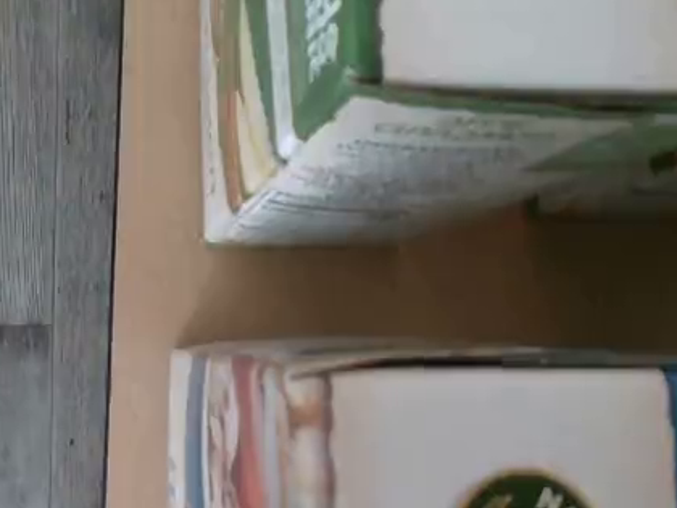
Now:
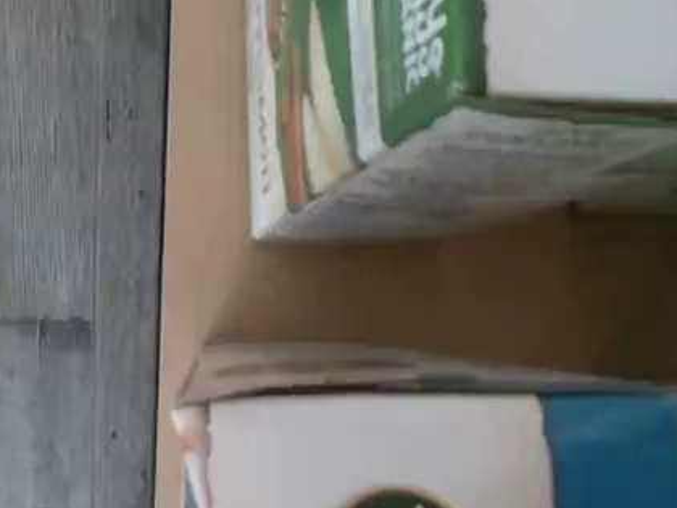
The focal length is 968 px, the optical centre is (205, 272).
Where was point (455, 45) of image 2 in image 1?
[349, 30]
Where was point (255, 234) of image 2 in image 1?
[208, 237]
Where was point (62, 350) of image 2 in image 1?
[19, 356]
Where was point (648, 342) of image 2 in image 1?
[611, 348]
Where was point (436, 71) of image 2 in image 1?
[332, 58]
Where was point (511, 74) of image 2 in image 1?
[408, 61]
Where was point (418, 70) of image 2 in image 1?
[318, 57]
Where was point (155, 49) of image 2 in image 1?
[116, 48]
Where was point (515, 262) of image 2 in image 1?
[474, 265]
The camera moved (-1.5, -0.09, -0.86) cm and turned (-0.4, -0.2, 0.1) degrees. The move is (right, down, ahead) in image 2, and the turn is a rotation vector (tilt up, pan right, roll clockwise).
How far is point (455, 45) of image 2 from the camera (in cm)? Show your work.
In image 1: (349, 30)
Lens distortion: small
With the camera's turn undone = (349, 30) rotated by (0.4, 0.2, -0.1) degrees = (352, 22)
Shift in x = 352 − 455 = -103 px
Pixels from centre = 352 − 205 = 147 px
Depth = (focal length × move right − pixels from centre × move ahead) ÷ shift = (968 × (-1.5) − 147 × (-0.86)) ÷ (-103) = (-1452 − (-126.42)) ÷ (-103) = -1325.58 ÷ (-103) = 12.9 cm
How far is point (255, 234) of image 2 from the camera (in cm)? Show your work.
In image 1: (208, 237)
Lens distortion: small
With the camera's turn undone = (208, 237) rotated by (0.4, 0.2, -0.1) degrees = (211, 230)
Shift in x = 211 − 255 = -44 px
Pixels from centre = 211 − 205 = 6 px
Depth = (focal length × move right − pixels from centre × move ahead) ÷ shift = (968 × (-1.5) − 6 × (-0.86)) ÷ (-44) = (-1452 − (-5.16)) ÷ (-44) = -1446.84 ÷ (-44) = 32.9 cm
